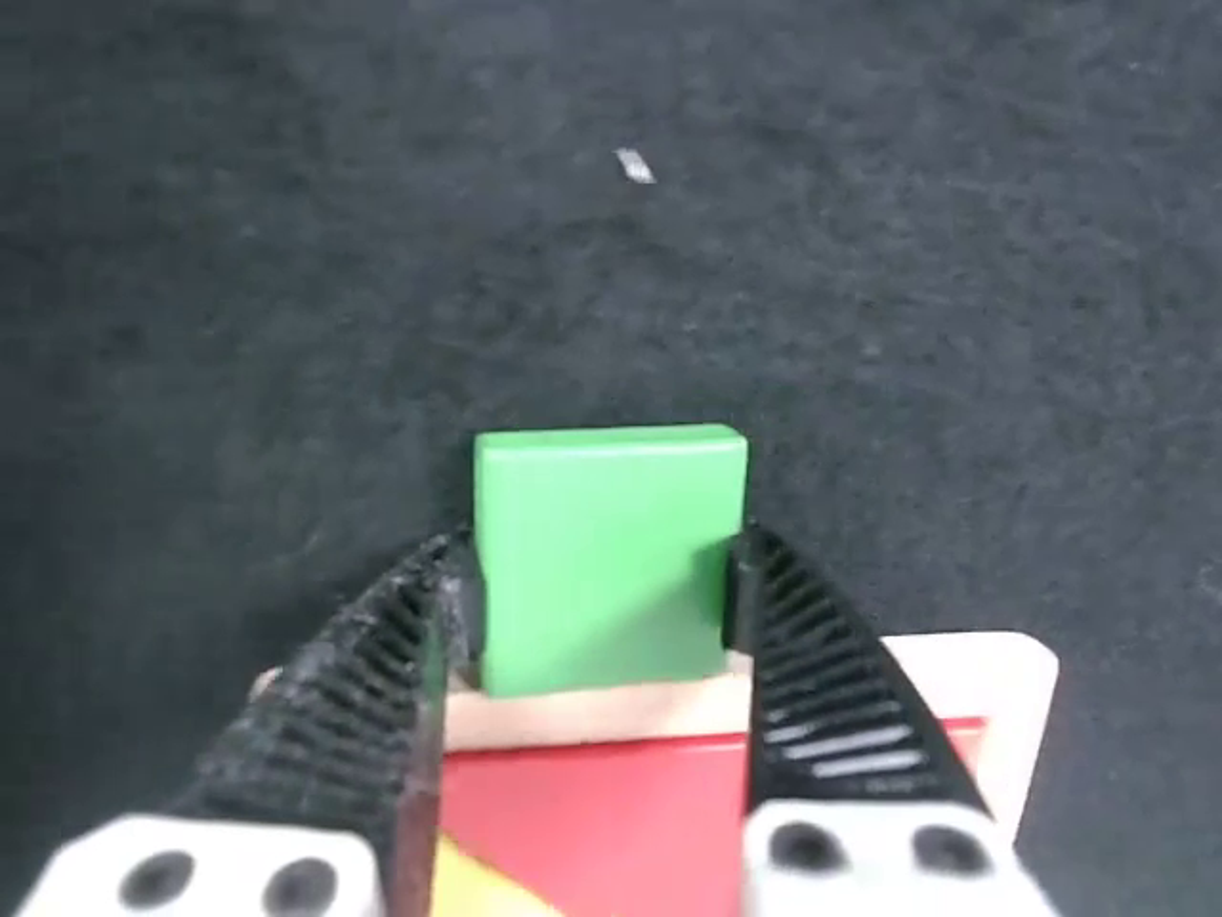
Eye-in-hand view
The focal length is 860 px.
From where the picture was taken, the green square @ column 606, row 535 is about 11.7 centimetres away.
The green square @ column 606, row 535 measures 3.4 centimetres across.
